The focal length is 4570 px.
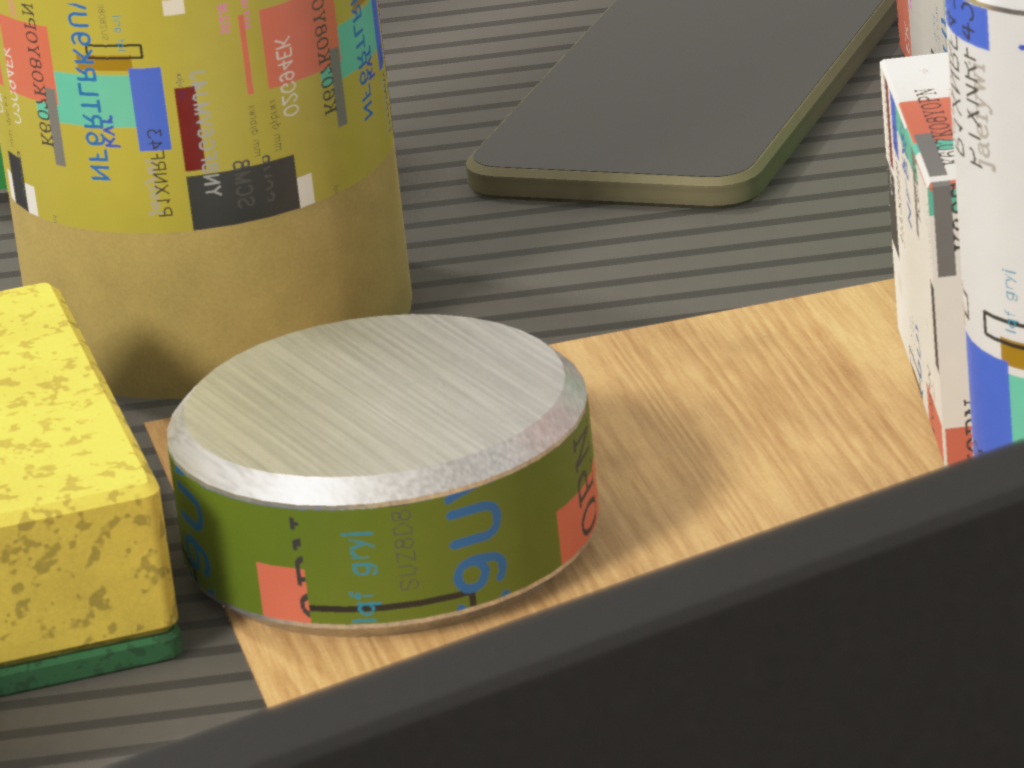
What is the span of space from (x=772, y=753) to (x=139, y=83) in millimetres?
520

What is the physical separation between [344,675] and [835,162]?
266 millimetres

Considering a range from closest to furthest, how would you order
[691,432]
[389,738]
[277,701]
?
[389,738]
[277,701]
[691,432]

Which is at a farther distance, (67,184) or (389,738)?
(67,184)

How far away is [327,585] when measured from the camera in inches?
35.02

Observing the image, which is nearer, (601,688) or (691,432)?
(601,688)

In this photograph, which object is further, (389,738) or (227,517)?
(227,517)

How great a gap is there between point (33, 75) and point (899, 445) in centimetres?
20.5

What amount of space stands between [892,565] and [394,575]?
1.379 ft

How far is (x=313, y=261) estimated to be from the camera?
39.59 inches

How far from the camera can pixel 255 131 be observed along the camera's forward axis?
98.8 cm

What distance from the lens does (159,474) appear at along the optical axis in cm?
97.6

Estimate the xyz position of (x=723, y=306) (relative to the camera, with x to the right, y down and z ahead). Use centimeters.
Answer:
(4.8, -1.7, 102.8)

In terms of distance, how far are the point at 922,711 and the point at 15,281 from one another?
61.5 centimetres

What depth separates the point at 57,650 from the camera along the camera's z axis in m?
0.889

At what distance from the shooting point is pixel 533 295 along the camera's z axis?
1.044 m

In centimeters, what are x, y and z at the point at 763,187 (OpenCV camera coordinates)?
(6.0, -4.7, 108.4)

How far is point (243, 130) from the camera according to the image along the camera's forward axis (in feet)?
3.237

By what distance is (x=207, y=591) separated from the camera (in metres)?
0.911

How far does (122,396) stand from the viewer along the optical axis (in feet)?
3.331

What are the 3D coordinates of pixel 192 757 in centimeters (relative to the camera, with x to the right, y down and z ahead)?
(-3.1, 3.6, 43.9)

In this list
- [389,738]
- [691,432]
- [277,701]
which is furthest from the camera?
[691,432]

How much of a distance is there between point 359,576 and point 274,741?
1.463 ft
